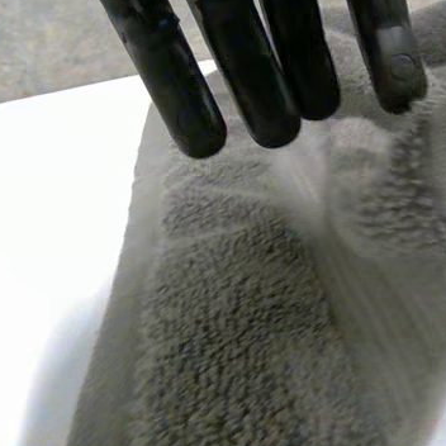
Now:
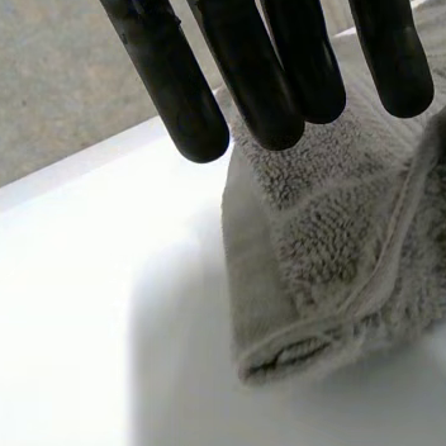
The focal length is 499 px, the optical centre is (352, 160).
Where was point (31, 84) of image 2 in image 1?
out of view
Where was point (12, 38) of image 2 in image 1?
out of view
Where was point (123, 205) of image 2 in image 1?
[46, 162]
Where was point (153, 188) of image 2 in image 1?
[79, 152]
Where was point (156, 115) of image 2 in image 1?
[103, 81]
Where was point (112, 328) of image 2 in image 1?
[3, 273]
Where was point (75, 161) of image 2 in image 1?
[13, 108]
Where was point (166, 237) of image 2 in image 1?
[77, 201]
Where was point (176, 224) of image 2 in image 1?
[89, 191]
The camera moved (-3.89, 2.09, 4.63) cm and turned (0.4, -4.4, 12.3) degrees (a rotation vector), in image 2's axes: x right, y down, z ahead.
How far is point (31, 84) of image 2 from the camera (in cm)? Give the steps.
In image 1: out of view, so can't triangulate
Depth ~ 50.2 cm
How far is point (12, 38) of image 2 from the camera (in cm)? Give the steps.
In image 1: out of view, so can't triangulate
Depth ~ 48.8 cm
